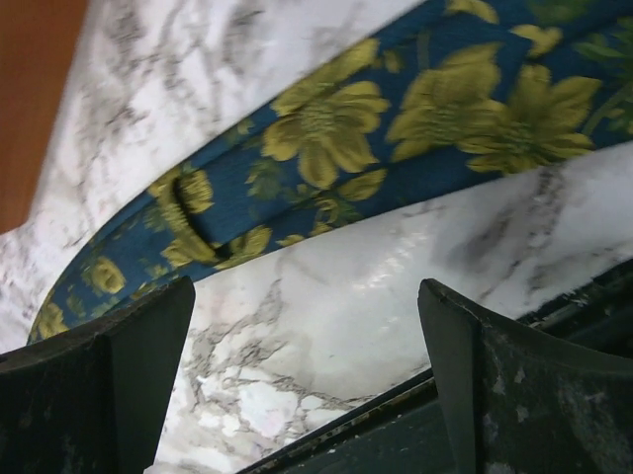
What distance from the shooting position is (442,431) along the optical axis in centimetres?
20.0

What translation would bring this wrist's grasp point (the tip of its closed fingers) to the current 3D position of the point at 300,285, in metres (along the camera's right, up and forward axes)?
(-0.004, -0.003, 0.042)

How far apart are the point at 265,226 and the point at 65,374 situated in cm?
10.2

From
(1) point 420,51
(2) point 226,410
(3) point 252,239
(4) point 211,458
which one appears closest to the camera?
(1) point 420,51

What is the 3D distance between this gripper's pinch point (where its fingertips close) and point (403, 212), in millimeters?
50

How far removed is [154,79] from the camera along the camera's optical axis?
167 mm

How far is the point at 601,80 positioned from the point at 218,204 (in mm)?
140

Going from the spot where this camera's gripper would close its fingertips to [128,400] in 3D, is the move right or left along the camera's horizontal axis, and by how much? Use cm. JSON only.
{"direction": "left", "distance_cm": 4.4}

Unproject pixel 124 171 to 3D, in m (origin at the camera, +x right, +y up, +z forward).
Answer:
(-0.101, 0.035, 0.198)

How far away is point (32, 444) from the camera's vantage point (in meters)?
0.068

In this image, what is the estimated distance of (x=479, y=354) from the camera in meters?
0.093

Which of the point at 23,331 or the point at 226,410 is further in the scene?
the point at 23,331

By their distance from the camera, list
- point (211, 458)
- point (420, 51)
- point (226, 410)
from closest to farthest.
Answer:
point (420, 51), point (226, 410), point (211, 458)

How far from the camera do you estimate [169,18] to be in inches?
5.99

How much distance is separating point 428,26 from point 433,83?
0.057ft

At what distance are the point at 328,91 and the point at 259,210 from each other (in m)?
0.056

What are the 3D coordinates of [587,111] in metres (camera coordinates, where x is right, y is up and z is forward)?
(0.078, 0.038, 0.112)

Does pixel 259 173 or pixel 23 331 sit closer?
pixel 259 173

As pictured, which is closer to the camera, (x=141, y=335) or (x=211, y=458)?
(x=141, y=335)

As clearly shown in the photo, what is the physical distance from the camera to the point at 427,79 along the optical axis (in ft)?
0.396

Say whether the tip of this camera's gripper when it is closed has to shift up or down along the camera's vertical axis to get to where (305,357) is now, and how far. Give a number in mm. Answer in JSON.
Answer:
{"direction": "down", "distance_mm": 46}

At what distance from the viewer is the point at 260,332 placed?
217 mm

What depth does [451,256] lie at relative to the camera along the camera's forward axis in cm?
15.6

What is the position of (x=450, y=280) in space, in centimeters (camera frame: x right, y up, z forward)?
(5.4, -1.7, 16.1)

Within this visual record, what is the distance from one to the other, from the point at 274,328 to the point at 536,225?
137 millimetres

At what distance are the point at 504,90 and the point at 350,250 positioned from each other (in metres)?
0.086

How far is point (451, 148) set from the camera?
0.128m
